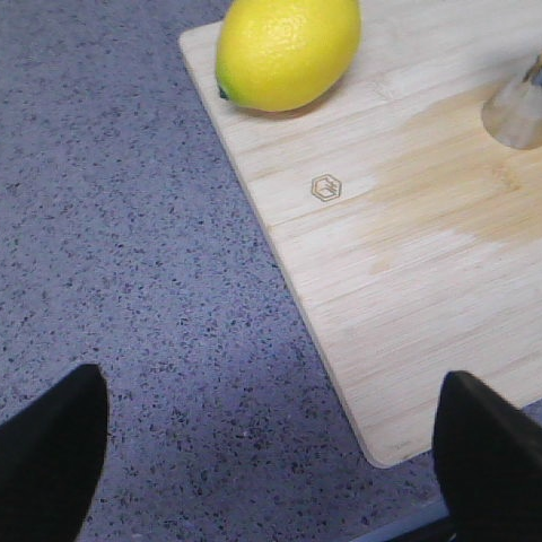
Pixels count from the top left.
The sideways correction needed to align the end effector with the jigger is 136 mm to the right.
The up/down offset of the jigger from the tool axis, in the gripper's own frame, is 34 mm up.
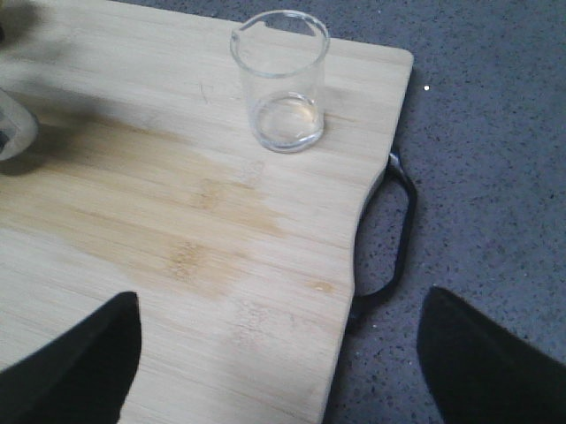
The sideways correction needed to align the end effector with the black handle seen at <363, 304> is 36 mm to the right.
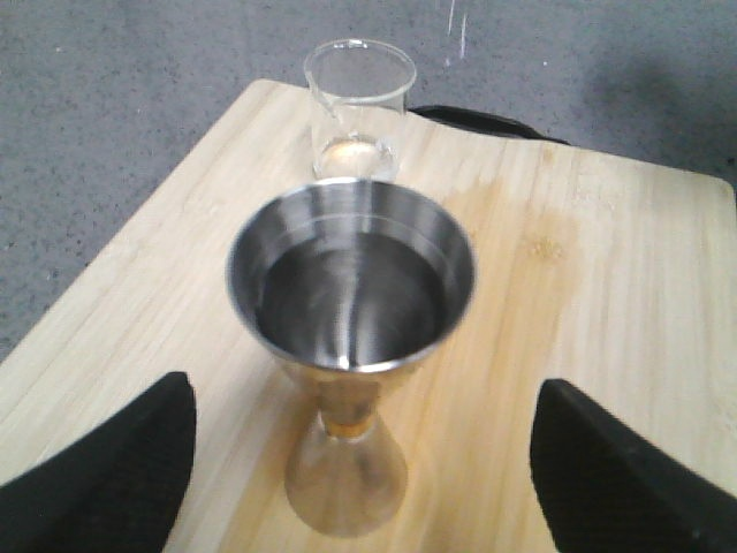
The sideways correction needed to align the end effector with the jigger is 3 mm to the left.
